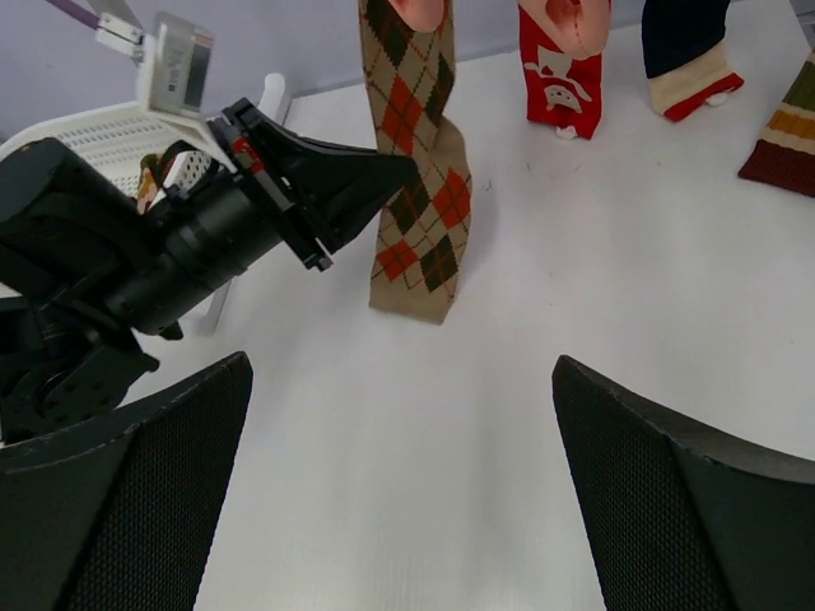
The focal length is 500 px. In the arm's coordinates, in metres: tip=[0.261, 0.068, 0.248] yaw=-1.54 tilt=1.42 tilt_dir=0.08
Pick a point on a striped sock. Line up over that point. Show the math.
Striped sock: pixel (785, 139)
Where the gripper would land: (514, 499)
Gap right in the picture: about 0.248 m
Gap up in the picture: about 0.260 m
Picture right, in the arm's axes = (cos(yaw), sin(yaw)) = (cos(-1.54), sin(-1.54)) = (0.031, -1.000)
Picture up, in the arm's axes = (-sin(yaw), cos(yaw)) = (1.000, 0.031)
Move = gap right * picture right + gap up * picture up = 0.248 * (0.031, -1.000) + 0.260 * (1.000, 0.031) = (0.268, -0.240) m
Goal = tip + move = (0.261, 0.068) + (0.268, -0.240) = (0.529, -0.172) m
Distance to move = sqrt(0.268^2 + (-0.240)^2) = 0.360 m
Already lined up (within 0.02 m)? 0.360 >= 0.02, so no
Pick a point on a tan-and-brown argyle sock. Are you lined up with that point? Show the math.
Tan-and-brown argyle sock: pixel (420, 192)
Where the gripper would land: (514, 499)
Gap right in the picture: about -0.033 m
Gap up in the picture: about 0.199 m
Picture right, in the arm's axes = (cos(yaw), sin(yaw)) = (cos(-1.54), sin(-1.54)) = (0.031, -1.000)
Picture up, in the arm's axes = (-sin(yaw), cos(yaw)) = (1.000, 0.031)
Move = gap right * picture right + gap up * picture up = -0.033 * (0.031, -1.000) + 0.199 * (1.000, 0.031) = (0.198, 0.039) m
Goal = tip + move = (0.261, 0.068) + (0.198, 0.039) = (0.459, 0.107) m
Distance to move = sqrt(0.198^2 + 0.039^2) = 0.202 m
Lined up (within 0.02 m)? 0.202 >= 0.02, so no
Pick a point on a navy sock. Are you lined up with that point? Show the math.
Navy sock: pixel (688, 51)
Where the gripper would land: (514, 499)
Gap right in the picture: about 0.193 m
Gap up in the picture: about 0.343 m
Picture right, in the arm's axes = (cos(yaw), sin(yaw)) = (cos(-1.54), sin(-1.54)) = (0.031, -1.000)
Picture up, in the arm's axes = (-sin(yaw), cos(yaw)) = (1.000, 0.031)
Move = gap right * picture right + gap up * picture up = 0.193 * (0.031, -1.000) + 0.343 * (1.000, 0.031) = (0.349, -0.182) m
Goal = tip + move = (0.261, 0.068) + (0.349, -0.182) = (0.610, -0.114) m
Distance to move = sqrt(0.349^2 + (-0.182)^2) = 0.394 m
Lined up (within 0.02 m)? 0.394 >= 0.02, so no
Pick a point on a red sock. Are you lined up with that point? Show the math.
Red sock: pixel (560, 75)
Where the gripper would land: (514, 499)
Gap right in the picture: about 0.086 m
Gap up in the picture: about 0.337 m
Picture right, in the arm's axes = (cos(yaw), sin(yaw)) = (cos(-1.54), sin(-1.54)) = (0.031, -1.000)
Picture up, in the arm's axes = (-sin(yaw), cos(yaw)) = (1.000, 0.031)
Move = gap right * picture right + gap up * picture up = 0.086 * (0.031, -1.000) + 0.337 * (1.000, 0.031) = (0.340, -0.076) m
Goal = tip + move = (0.261, 0.068) + (0.340, -0.076) = (0.601, -0.008) m
Distance to move = sqrt(0.340^2 + (-0.076)^2) = 0.348 m
Lined up (within 0.02 m)? 0.348 >= 0.02, so no
